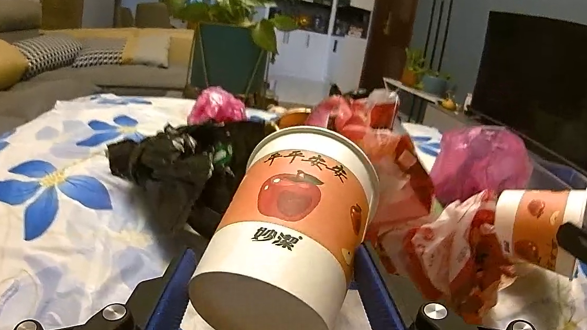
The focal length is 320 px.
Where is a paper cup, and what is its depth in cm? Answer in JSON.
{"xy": [272, 276], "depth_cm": 9.2}
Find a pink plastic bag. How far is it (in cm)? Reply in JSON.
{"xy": [219, 106], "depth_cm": 32.0}
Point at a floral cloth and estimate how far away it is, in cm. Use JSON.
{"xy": [30, 229], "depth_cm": 16.0}
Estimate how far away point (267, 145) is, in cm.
15.1
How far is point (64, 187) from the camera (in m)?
0.206
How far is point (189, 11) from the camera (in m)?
0.555
